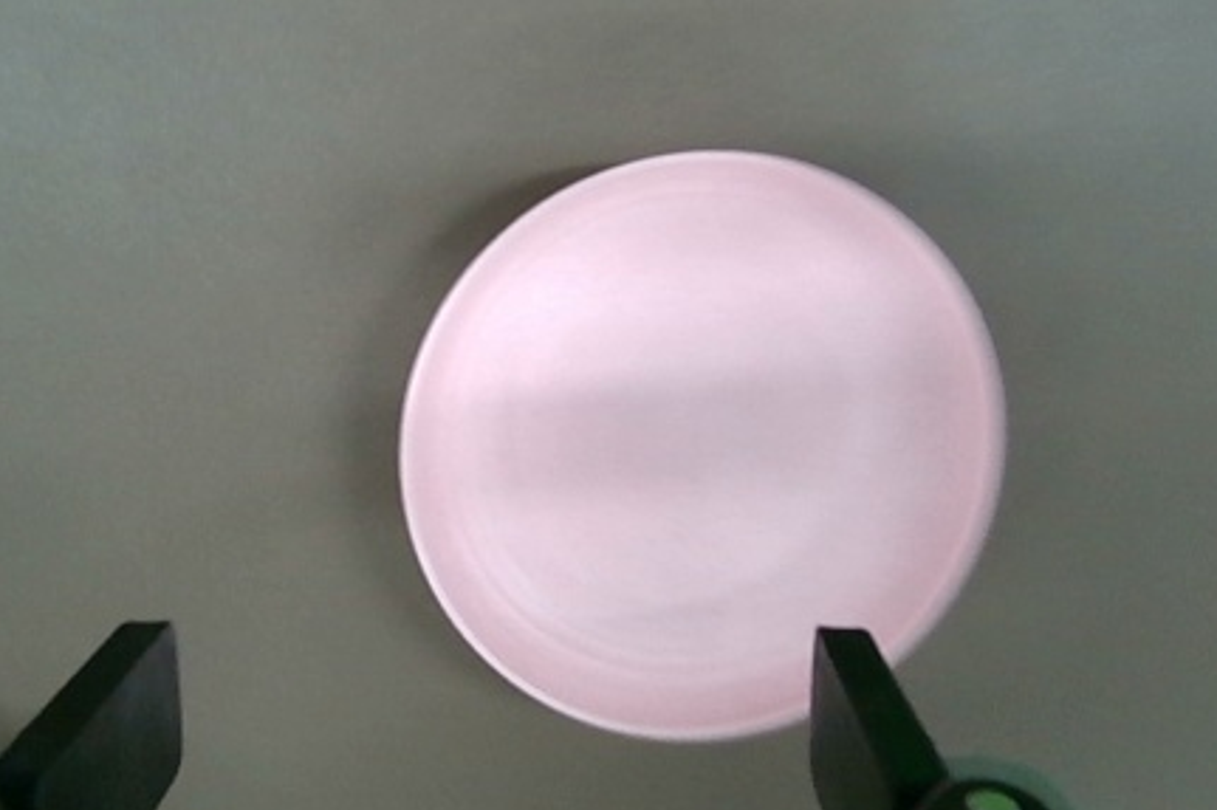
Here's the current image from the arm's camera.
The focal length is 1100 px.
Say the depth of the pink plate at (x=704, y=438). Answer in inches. 14.9 inches.
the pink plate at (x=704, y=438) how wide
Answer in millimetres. 204 millimetres.
